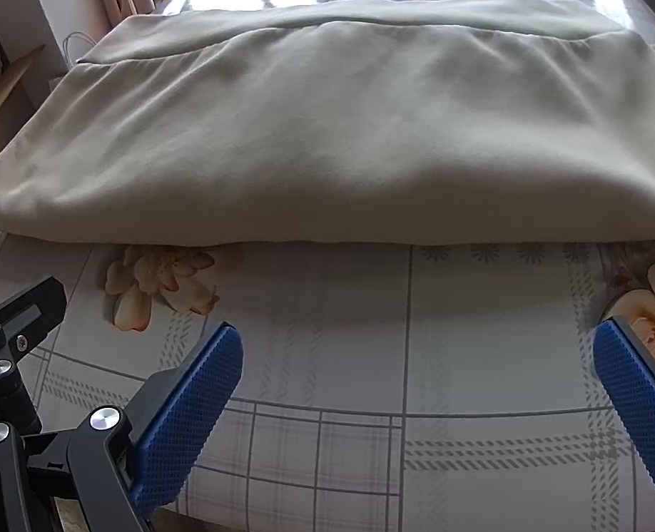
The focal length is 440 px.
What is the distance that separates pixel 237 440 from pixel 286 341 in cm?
5.2

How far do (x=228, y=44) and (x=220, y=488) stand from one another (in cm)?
26.2

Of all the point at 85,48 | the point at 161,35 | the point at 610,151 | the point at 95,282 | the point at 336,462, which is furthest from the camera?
the point at 85,48

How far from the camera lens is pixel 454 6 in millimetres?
277

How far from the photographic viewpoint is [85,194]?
24.1 centimetres

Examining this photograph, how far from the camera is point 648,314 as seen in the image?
0.563 feet

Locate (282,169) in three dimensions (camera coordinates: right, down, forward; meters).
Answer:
(-0.022, -0.046, 0.207)

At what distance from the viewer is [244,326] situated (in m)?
0.212

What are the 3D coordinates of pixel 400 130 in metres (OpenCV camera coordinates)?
(0.036, -0.068, 0.209)

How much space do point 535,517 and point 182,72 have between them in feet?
1.103

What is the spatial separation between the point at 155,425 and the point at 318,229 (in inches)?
5.74

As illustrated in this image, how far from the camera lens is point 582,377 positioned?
166 mm

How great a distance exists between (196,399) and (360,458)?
101 millimetres

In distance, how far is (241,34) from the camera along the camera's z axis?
0.272 meters

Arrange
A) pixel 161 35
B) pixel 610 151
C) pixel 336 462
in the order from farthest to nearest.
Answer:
1. pixel 161 35
2. pixel 610 151
3. pixel 336 462

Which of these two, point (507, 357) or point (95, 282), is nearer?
point (507, 357)

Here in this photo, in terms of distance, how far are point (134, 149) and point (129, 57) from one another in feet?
0.412

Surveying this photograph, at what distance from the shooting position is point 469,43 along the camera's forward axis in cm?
23.7

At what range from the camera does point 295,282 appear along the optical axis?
220 millimetres

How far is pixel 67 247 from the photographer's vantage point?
26.1cm

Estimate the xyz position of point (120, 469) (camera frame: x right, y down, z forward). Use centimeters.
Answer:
(-3.9, 3.7, 6.7)

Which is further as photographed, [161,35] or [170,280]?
[161,35]

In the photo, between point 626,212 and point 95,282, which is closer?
point 626,212
